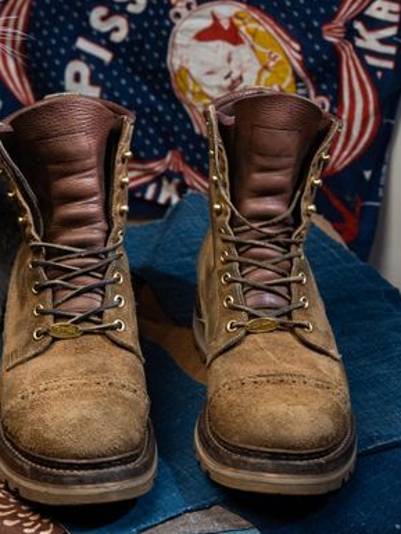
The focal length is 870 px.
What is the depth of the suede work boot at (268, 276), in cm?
76.1
